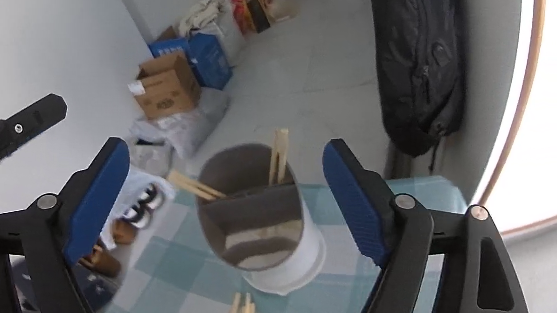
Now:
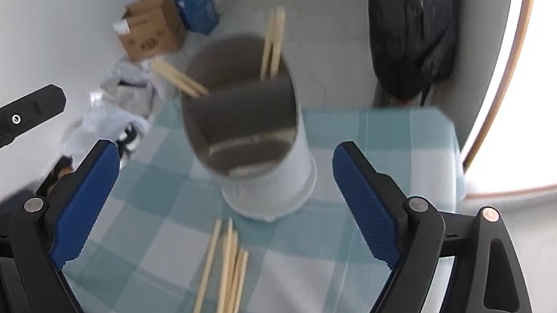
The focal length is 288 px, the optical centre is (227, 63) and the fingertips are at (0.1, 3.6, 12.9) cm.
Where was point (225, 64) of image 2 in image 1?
[235, 172]
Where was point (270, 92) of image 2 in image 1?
[278, 194]
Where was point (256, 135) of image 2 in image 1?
[267, 228]
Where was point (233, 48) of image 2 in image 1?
[242, 156]
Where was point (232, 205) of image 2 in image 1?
[250, 282]
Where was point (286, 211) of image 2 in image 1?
[297, 286]
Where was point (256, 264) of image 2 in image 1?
out of view
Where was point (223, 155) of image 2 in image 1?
[238, 250]
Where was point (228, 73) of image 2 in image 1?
[238, 181]
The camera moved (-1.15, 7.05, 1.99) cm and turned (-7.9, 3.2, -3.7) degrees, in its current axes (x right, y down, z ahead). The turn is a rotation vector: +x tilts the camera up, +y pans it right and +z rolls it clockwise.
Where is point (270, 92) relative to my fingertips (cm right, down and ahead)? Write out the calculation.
In image 1: (278, 194)
Lens distortion: too large to triangulate
Depth ≈ 25.8 cm
Right of the camera = (x - centre x) × depth / focal length = (270 - 227) × 25.8 / 288 = 3.9 cm
Down from the camera = (y - centre y) × depth / focal length = (92 - 63) × 25.8 / 288 = 2.6 cm
From the fingertips = (right, down, depth) - fingertips = (3.9, 2.6, 25.8) - (0.1, 3.6, 12.9) = (3.8, -1.0, 12.9) cm
Between the fingers? no
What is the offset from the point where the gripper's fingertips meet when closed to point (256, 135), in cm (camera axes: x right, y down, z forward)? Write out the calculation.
In image 1: (267, 228)
Lens distortion: too large to triangulate
Depth ≈ 28.8 cm
Right of the camera = (x - centre x) × depth / focal length = (256 - 227) × 28.8 / 288 = 2.9 cm
Down from the camera = (y - centre y) × depth / focal length = (135 - 63) × 28.8 / 288 = 7.2 cm
From the fingertips = (right, down, depth) - fingertips = (2.9, 7.2, 28.8) - (0.1, 3.6, 12.9) = (2.8, 3.6, 15.9) cm
Between the fingers? no
